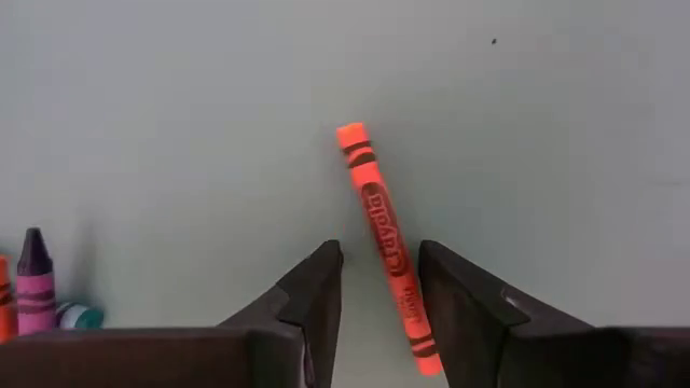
If a cursor that belongs on the purple crayon at x=35, y=282 sat on the orange-red crayon at x=385, y=237 instead, which way would it be off, left or right? right
From the camera's view, does putting your hand on the right side of the purple crayon at x=35, y=282 and pushing move the purple crayon at x=35, y=282 toward the orange-red crayon at x=385, y=237? no
